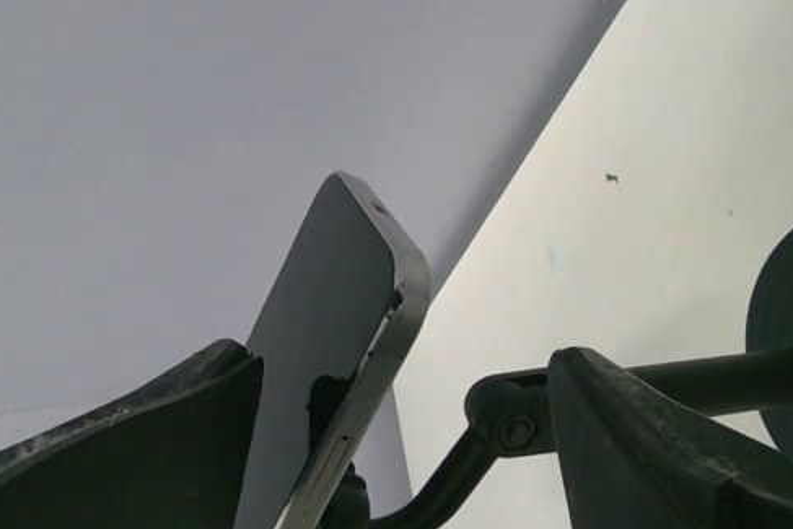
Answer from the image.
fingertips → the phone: 17 millimeters
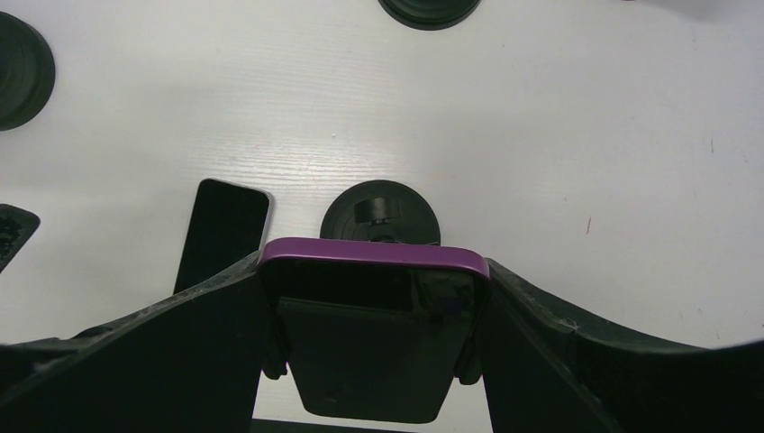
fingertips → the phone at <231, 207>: 254 millimeters
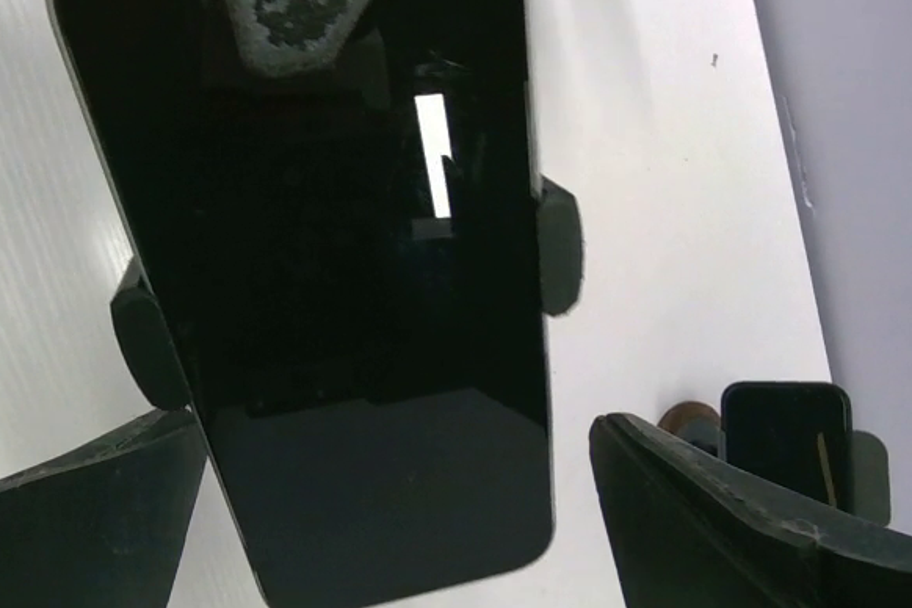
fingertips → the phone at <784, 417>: 377 millimeters
